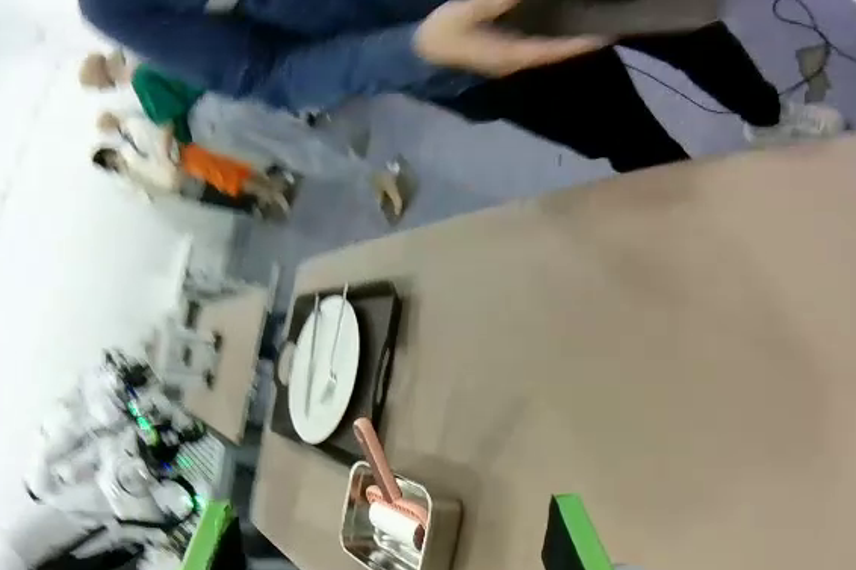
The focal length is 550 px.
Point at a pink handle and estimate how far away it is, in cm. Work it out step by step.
Location: (363, 427)
Opposite edges: (358, 418), (395, 501)
Apparent size = sqrt((395 - 358)**2 + (501 - 418)**2) = 91 px
Physical size ~ 10.8 cm
Distance from the camera = focal length * physical size / apparent size = 550 * 10.8 / 91 = 65.3 cm
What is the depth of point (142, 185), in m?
3.656
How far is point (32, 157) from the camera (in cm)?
307.9
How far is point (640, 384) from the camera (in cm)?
45.7
